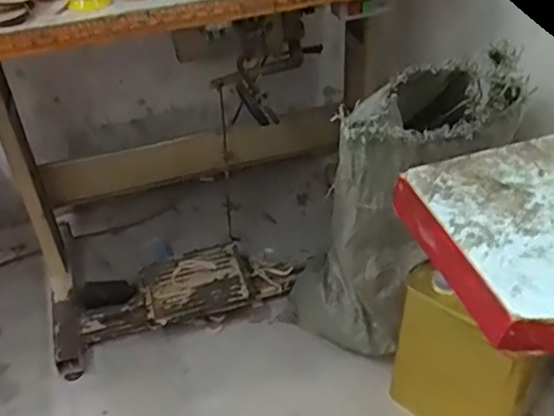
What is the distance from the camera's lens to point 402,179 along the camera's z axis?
521mm

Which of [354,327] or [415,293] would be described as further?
[354,327]

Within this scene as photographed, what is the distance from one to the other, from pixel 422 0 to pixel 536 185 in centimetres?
89.9

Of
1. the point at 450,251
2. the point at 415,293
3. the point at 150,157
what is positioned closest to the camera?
the point at 450,251

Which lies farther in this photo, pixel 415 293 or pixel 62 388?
pixel 62 388

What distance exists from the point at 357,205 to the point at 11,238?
1.040m

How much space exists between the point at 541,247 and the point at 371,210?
465 millimetres

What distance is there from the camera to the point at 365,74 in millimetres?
1242

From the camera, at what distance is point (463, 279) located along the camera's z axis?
445 mm

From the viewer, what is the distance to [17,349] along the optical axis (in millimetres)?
1315

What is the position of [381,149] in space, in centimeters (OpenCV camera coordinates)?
(14.2, -7.9, 81.7)

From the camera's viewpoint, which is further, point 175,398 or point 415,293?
point 175,398

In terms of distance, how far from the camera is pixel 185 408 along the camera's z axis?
46.01 inches

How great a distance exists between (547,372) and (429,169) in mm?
799

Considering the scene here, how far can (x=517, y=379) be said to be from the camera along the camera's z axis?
3.030 ft

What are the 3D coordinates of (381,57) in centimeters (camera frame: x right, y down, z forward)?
(21.3, -30.8, 122.4)

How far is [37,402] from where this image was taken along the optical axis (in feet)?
3.945

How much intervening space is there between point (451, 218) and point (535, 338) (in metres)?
0.112

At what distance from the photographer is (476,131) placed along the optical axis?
2.659 ft

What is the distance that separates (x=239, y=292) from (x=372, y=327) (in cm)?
31.8

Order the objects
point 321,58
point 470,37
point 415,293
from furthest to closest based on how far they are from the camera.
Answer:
point 321,58 > point 470,37 > point 415,293

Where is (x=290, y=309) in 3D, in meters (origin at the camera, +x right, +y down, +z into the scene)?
(0.032, 0.230, 1.353)

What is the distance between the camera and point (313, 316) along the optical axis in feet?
4.174
